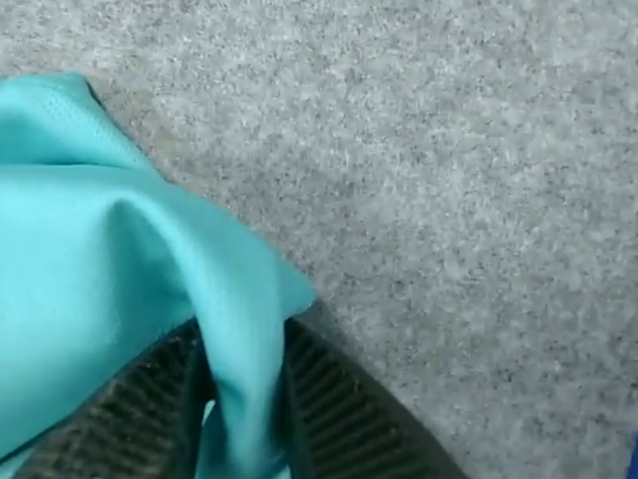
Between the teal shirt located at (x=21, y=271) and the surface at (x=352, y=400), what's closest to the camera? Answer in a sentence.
Out of the teal shirt located at (x=21, y=271) and the surface at (x=352, y=400), closest to the camera is the surface at (x=352, y=400).
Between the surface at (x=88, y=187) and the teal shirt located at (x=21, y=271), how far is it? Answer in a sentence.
The distance of the teal shirt located at (x=21, y=271) from the surface at (x=88, y=187) is about 2.5 centimeters.
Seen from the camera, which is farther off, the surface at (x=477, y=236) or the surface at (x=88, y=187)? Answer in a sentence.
In this photo, of the surface at (x=477, y=236) and the surface at (x=88, y=187), the more distant one is the surface at (x=477, y=236).
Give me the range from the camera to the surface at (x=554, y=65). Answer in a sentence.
The z-distance from the camera to the surface at (x=554, y=65) is 16.0 centimeters.
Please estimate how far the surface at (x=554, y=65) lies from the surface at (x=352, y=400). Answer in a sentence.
The straight-line distance between the surface at (x=554, y=65) and the surface at (x=352, y=400) is 10.9 centimeters.
